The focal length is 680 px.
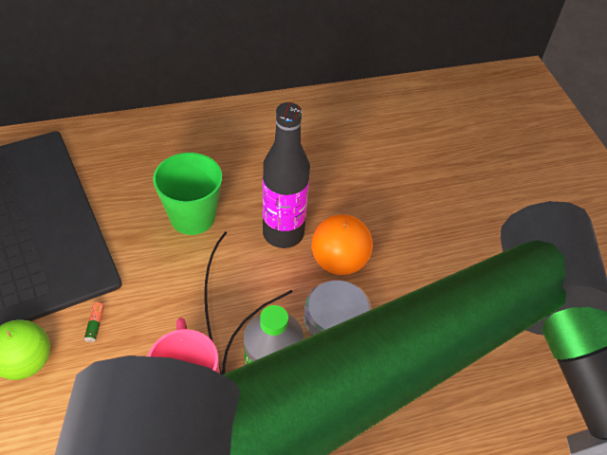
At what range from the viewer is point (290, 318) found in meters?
0.770

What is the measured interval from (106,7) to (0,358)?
49.6 centimetres

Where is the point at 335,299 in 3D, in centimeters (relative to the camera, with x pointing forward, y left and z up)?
(87.2, -4.1, -9.2)

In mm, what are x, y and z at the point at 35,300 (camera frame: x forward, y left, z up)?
(876, 338, -93)

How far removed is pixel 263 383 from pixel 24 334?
0.553 metres

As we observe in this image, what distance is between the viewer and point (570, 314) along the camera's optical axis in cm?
54.4

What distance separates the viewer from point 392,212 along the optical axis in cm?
101.0

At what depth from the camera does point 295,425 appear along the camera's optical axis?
1.057 ft

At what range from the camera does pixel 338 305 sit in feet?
2.840

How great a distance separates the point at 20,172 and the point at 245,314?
1.322 feet

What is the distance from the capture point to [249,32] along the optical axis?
1059 millimetres

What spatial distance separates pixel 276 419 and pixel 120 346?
582mm

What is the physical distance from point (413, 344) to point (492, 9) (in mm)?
913

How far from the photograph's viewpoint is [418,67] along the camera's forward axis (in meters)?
1.210

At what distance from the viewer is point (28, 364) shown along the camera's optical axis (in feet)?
2.585

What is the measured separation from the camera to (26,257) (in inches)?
36.00

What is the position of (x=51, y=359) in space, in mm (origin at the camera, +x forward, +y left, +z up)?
(840, 305, -161)

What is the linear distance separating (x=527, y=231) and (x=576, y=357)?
0.361 ft
